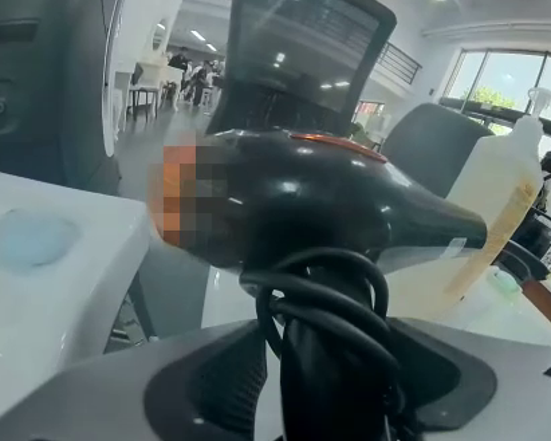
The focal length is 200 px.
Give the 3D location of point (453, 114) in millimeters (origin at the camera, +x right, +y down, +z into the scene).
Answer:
(500, -323, 398)

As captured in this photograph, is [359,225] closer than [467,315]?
Yes

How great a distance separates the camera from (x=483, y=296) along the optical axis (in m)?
0.26

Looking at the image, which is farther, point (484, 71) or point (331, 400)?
point (484, 71)

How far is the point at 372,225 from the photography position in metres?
0.09

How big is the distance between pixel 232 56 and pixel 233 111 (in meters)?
0.18

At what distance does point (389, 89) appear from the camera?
4.66m

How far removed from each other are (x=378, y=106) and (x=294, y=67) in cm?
689.5

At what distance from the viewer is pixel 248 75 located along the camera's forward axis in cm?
59.7

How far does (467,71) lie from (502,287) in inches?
263.60

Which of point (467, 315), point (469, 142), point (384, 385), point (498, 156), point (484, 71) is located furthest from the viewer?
point (484, 71)

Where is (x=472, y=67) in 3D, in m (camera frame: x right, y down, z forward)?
(4.830, -4.195, 2.856)

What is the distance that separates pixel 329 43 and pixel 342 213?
0.59 metres

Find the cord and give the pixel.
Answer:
(319, 307)

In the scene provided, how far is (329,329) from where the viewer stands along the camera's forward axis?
7.6cm

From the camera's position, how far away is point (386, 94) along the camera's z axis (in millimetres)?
4963

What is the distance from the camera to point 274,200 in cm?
9.3

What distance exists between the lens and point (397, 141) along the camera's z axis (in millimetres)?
569
